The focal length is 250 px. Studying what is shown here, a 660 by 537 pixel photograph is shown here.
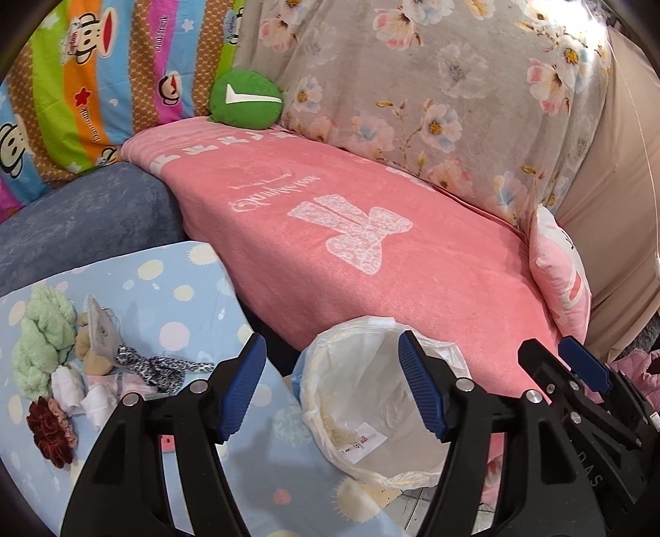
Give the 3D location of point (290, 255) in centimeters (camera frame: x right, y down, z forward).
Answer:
(-6.9, -2.2, 42.8)

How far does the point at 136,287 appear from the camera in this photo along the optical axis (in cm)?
31.6

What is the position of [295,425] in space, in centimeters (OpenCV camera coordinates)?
(-3.9, 17.8, 24.6)

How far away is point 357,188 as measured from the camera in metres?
0.674

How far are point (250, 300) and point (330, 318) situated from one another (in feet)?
0.672

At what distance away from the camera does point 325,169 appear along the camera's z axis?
0.732m

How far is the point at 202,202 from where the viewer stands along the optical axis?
1.657ft

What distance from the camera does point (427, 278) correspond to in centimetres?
45.4

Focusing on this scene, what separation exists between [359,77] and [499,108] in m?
0.519

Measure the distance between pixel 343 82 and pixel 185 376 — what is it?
1035 mm

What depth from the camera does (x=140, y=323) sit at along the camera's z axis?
27.7 cm

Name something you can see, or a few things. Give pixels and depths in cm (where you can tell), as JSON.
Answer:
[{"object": "green fluffy scrunchie", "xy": [41, 335]}, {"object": "clear plastic bag", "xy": [363, 413]}, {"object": "green round cushion", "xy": [246, 97], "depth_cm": 89.3}, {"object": "pink blanket", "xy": [371, 248], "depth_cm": 47.6}, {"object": "dark red scrunchie", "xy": [50, 430]}, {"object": "leopard-print tie", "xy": [161, 366]}]

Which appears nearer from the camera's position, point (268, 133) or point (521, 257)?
point (521, 257)

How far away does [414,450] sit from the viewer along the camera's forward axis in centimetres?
33.4

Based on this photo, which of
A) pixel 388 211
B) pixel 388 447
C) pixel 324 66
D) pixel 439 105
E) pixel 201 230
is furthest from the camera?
pixel 324 66

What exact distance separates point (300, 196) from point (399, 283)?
0.992ft

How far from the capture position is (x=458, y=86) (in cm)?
60.3

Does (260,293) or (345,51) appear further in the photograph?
(345,51)
